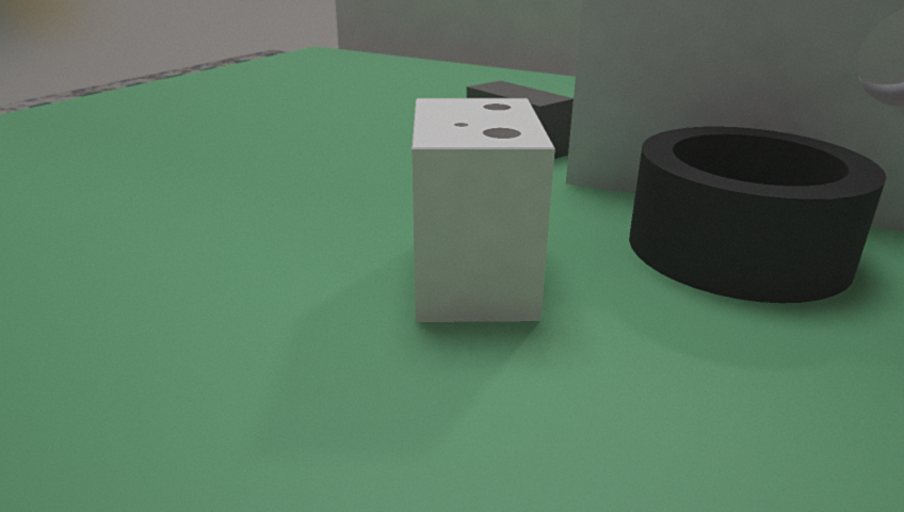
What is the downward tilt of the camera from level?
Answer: around 27 degrees
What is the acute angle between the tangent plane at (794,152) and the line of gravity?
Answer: around 0 degrees
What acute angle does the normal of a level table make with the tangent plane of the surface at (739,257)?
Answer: around 0 degrees
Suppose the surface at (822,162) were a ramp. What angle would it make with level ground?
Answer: around 90 degrees
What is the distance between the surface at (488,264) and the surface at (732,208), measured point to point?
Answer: around 0.105 m
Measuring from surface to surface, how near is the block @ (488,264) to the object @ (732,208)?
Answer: around 0.056 m
